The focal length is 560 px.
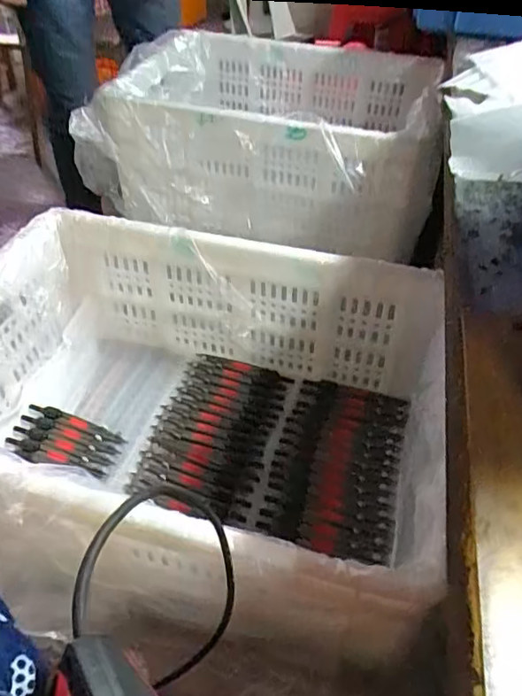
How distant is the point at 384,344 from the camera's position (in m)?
0.633

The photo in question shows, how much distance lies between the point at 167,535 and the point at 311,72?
87.5 centimetres

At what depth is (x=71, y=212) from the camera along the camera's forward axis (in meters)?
0.632

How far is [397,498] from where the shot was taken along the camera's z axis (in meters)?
0.552

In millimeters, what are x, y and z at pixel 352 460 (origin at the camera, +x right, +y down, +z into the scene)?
(99, 122, 601)

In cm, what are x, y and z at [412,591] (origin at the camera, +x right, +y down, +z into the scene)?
(9.1, 14.5, 33.2)

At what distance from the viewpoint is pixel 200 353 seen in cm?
72.9

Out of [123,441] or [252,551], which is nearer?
[252,551]

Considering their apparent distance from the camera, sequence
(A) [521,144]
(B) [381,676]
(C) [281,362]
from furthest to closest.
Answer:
1. (C) [281,362]
2. (A) [521,144]
3. (B) [381,676]

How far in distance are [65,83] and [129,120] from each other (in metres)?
0.186

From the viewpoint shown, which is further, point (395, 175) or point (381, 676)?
point (395, 175)

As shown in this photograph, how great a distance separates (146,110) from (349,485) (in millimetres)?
529

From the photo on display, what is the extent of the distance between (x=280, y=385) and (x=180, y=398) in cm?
12.4

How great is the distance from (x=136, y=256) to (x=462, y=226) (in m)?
0.374

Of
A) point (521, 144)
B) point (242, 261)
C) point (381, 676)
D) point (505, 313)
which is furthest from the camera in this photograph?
point (242, 261)

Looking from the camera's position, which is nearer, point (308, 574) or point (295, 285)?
point (308, 574)

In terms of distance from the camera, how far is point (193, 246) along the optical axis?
1.976 feet

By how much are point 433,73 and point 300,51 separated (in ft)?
0.750

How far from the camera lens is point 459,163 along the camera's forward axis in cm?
46.7

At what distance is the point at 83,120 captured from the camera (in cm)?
80.6

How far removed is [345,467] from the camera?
1.959ft

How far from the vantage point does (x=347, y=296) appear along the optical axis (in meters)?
0.596

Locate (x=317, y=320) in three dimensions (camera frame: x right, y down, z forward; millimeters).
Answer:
(64, -32, 635)
